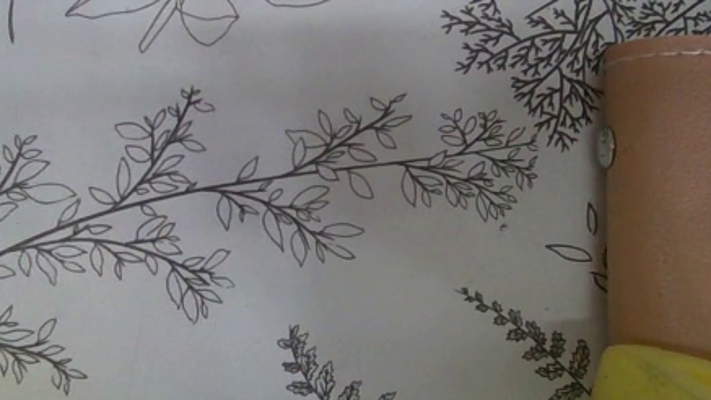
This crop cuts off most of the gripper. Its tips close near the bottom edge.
For the card holder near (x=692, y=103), what's the left/right correction for the gripper in cm?
right by 6.1 centimeters
